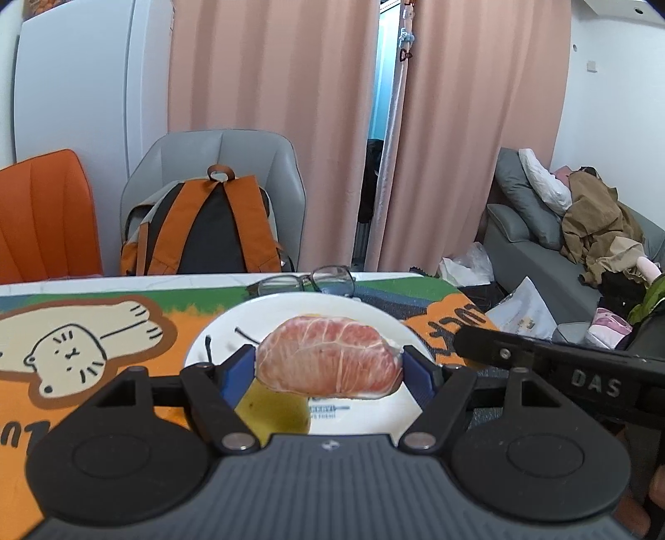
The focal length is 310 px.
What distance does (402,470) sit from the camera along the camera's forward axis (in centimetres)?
5.0

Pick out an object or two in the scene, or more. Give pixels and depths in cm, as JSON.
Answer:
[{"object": "wrapped pomelo segment", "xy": [329, 360], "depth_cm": 13.1}]

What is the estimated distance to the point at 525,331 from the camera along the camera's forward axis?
3.998 ft

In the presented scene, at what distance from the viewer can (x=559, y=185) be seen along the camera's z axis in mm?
1484

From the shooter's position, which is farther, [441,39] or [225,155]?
[441,39]

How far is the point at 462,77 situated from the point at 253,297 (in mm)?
1622

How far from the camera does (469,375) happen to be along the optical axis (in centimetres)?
9.2

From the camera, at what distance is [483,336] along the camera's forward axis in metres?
0.141

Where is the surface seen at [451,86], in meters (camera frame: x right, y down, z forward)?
(0.628, -0.985, 1.285)

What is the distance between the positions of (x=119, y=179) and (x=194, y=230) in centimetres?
48.3

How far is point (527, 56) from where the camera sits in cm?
127.4

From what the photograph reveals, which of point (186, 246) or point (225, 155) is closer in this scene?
point (186, 246)

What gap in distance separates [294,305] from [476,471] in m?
0.268

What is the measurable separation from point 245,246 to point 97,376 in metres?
0.401

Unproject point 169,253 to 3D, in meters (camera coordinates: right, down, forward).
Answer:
(-0.315, -0.047, 0.550)

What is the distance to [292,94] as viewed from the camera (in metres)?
1.187

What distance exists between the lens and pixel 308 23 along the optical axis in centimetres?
101.9

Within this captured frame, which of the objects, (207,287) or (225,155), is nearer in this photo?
(207,287)
